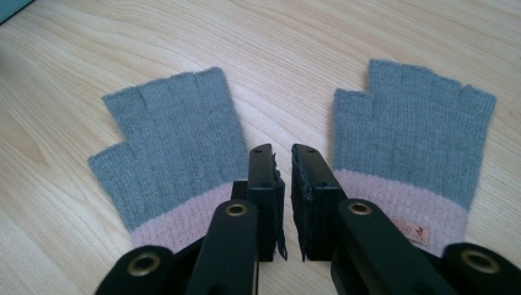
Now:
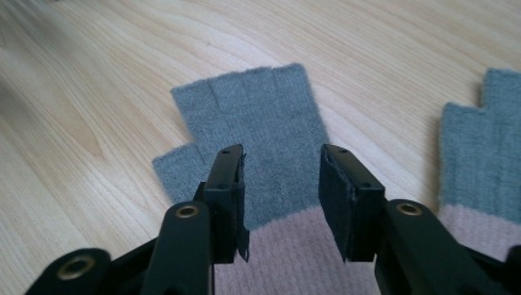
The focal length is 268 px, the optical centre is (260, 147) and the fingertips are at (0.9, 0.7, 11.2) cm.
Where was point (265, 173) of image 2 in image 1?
[186, 160]
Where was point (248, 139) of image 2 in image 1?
[172, 133]
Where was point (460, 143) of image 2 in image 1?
[347, 120]
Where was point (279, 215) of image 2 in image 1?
[197, 193]
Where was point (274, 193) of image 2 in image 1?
[193, 176]
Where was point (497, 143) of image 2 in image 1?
[376, 118]
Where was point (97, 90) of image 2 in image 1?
[38, 104]
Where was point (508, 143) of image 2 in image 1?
[384, 117]
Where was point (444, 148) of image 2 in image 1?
[334, 125]
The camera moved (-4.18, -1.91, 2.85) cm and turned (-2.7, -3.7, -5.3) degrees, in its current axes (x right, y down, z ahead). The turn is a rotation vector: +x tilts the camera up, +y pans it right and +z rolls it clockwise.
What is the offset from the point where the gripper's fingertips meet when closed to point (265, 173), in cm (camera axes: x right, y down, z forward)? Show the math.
In image 1: (186, 160)
Lens distortion: small
With the camera's turn undone = (186, 160) rotated by (2.7, 3.7, 5.3) degrees = (204, 141)
Disparity in x = 204 - 265 = -61 px
Pixels from centre = 204 - 260 = -56 px
Depth = (focal length * move right - pixels from centre * move ahead) / disparity = (268 * (-4.18) - (-56) * 2.85) / (-61) = (-1120.24 - (-159.6)) / (-61) = -960.64 / (-61) = 15.7 cm
Right of the camera = (x - centre x) * depth / focal length = (265 - 260) * 15.7 / 268 = 0.3 cm
Down from the camera = (y - centre y) * depth / focal length = (173 - 147) * 15.7 / 268 = 1.5 cm
Offset = (right, down, depth) - fingertips = (0.3, 1.5, 15.7) - (0.9, 0.7, 11.2) = (-0.6, 0.8, 4.5) cm
Between the fingers? no
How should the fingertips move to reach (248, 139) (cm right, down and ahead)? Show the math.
In image 1: (172, 133)
Lens distortion: small
With the camera's turn undone = (172, 133) rotated by (2.7, 3.7, 5.3) degrees = (193, 114)
Disparity in x = 193 - 248 = -55 px
Pixels from centre = 193 - 260 = -67 px
Depth = (focal length * move right - pixels from centre * move ahead) / disparity = (268 * (-4.18) - (-67) * 2.85) / (-55) = (-1120.24 - (-190.95)) / (-55) = -929.29 / (-55) = 16.9 cm
Right of the camera = (x - centre x) * depth / focal length = (248 - 260) * 16.9 / 268 = -0.8 cm
Down from the camera = (y - centre y) * depth / focal length = (139 - 147) * 16.9 / 268 = -0.5 cm
Offset = (right, down, depth) - fingertips = (-0.8, -0.5, 16.9) - (0.9, 0.7, 11.2) = (-1.7, -1.2, 5.7) cm
Between the fingers? no
